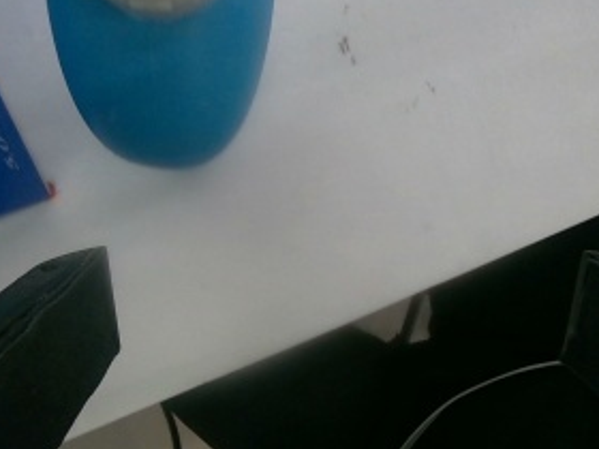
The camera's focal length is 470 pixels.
**which is deeper the bottle located at [159, 71] or the point at [473, 229]
Answer in JSON.**
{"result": "point at [473, 229]"}

**How long would a straight line from the point at [86, 50] to the bottle located at [159, 71] be, in mm? Answer in JSON.**
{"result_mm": 16}

**what depth is the point at [454, 242] at
Use mm. Answer in JSON.**
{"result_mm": 308}

**the depth at the point at [208, 417], in mm? Answer in JSON.**
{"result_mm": 422}

